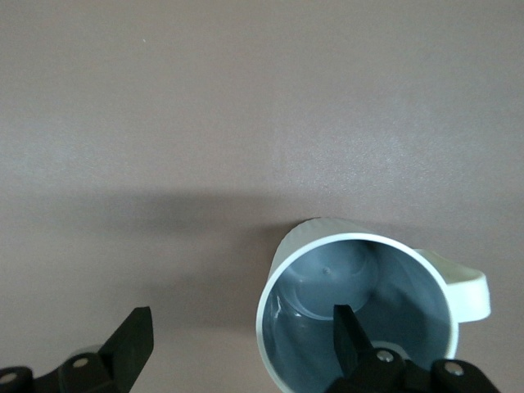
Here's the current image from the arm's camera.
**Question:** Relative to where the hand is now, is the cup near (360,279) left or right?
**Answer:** Right, judging by the image.

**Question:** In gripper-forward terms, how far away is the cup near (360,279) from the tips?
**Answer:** Around 5.2 cm forward.

